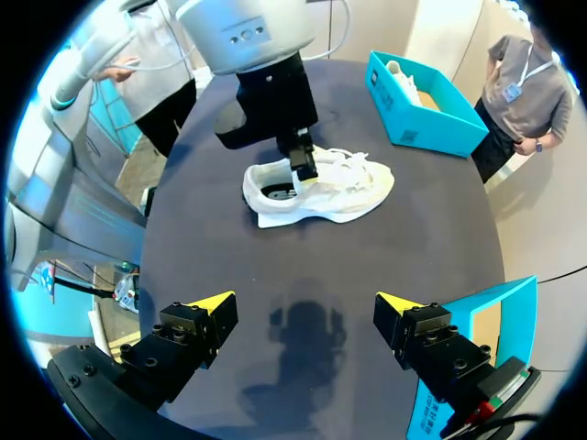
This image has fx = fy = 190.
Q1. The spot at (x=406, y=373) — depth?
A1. 265 millimetres

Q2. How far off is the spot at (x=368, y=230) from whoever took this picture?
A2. 368 millimetres

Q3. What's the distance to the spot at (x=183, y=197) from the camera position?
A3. 401 millimetres

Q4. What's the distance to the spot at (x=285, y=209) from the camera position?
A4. 309 millimetres

